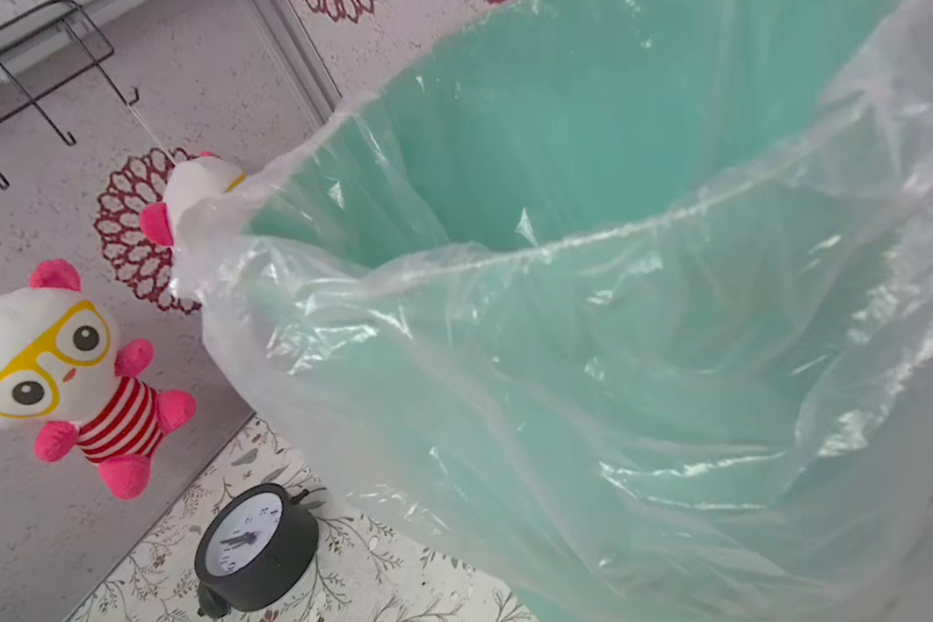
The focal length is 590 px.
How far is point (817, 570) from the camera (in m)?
0.149
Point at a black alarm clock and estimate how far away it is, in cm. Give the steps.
Position in the image: (254, 557)
Opposite edges: (195, 560), (318, 535)
Size in the image = √((318 - 195)² + (560 - 535)²) = 126 px
Actual size ≈ 9.7 cm
Distance = focal length · actual size / size in the image = 590 · 9.7 / 126 = 45.4 cm
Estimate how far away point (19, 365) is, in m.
0.485
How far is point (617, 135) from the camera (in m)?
0.306
